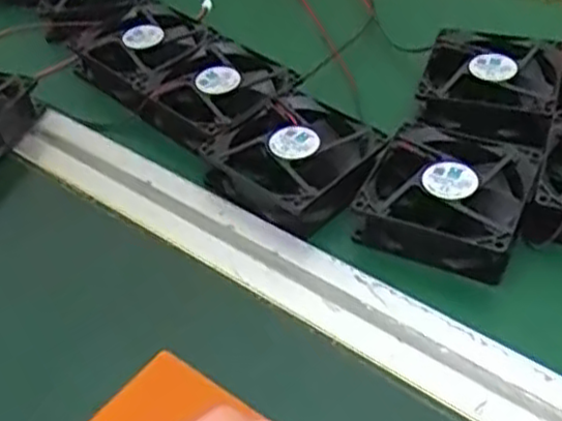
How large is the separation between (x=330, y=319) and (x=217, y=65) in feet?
0.68

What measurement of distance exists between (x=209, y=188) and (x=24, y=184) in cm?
12.4

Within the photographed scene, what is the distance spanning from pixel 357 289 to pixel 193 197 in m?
0.12

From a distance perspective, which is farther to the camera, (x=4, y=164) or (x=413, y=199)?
(x=4, y=164)

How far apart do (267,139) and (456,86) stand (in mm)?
123

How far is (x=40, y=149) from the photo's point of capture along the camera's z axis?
0.49m

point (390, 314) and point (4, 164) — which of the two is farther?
point (4, 164)

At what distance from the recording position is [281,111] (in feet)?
1.52

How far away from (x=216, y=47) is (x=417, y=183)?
0.19 meters

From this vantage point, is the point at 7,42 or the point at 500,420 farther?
the point at 7,42

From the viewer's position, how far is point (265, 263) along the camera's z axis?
0.41m

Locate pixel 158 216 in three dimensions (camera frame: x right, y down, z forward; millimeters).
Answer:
(-70, 4, 441)

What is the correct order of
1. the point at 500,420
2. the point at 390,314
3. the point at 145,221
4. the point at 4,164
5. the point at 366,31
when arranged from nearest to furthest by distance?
1. the point at 500,420
2. the point at 390,314
3. the point at 145,221
4. the point at 4,164
5. the point at 366,31

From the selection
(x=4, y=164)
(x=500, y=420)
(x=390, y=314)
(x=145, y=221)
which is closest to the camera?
(x=500, y=420)

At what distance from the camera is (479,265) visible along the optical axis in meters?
0.39

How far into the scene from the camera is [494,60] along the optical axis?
0.48 m

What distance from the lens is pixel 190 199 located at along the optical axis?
1.457 ft

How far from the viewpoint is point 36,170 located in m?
0.49

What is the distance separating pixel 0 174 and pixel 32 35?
140 millimetres

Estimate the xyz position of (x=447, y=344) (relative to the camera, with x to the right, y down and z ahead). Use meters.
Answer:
(0.077, 0.062, 0.363)

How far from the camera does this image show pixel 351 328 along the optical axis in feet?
1.22

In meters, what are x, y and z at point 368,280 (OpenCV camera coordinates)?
(0.044, 0.035, 0.387)

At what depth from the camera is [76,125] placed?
50.9 centimetres
